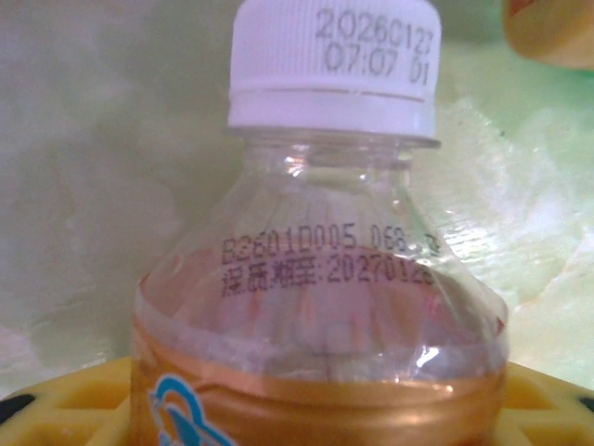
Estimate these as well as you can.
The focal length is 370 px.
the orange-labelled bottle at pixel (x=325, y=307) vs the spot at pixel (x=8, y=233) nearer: The orange-labelled bottle at pixel (x=325, y=307).
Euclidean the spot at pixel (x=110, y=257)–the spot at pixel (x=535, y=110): 4.7 inches.
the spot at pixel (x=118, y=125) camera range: 3.4 inches.
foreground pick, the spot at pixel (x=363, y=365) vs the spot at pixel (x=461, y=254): The spot at pixel (x=363, y=365).
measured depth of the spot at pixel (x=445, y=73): 3.7 inches.
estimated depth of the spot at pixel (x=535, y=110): 3.9 inches.
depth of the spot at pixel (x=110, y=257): 3.6 inches.
